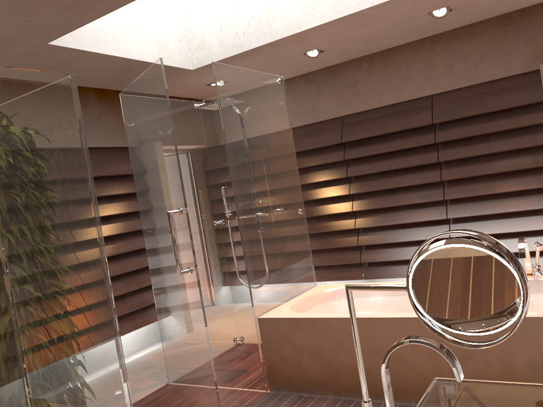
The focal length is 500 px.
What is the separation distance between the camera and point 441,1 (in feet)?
12.3

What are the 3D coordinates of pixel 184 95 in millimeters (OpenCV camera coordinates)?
(-951, -1183, 5506)

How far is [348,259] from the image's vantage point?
5577 millimetres

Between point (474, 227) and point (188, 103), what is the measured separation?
294cm

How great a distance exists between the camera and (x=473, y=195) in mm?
4793

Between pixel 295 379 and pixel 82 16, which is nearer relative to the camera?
pixel 82 16

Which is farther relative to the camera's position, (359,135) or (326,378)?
(359,135)

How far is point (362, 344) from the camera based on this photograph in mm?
2929

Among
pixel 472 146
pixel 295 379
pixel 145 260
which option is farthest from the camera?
pixel 145 260

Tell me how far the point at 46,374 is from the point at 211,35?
349cm

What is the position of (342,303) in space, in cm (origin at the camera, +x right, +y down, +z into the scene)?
(51, 73, 365)

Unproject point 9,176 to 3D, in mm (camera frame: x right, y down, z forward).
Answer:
(-775, -81, 1498)

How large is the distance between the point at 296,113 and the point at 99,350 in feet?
14.7

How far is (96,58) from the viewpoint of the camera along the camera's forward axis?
3.79 meters

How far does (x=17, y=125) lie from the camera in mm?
1538

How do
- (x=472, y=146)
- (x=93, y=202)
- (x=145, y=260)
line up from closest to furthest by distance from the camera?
(x=93, y=202) → (x=472, y=146) → (x=145, y=260)

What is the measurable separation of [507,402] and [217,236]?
354cm

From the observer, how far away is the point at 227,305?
4482 millimetres

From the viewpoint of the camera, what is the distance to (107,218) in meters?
4.86

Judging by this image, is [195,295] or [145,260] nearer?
[195,295]

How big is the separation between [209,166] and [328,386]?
2231 mm

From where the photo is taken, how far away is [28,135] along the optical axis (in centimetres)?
156

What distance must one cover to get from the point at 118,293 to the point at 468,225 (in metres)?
3.42
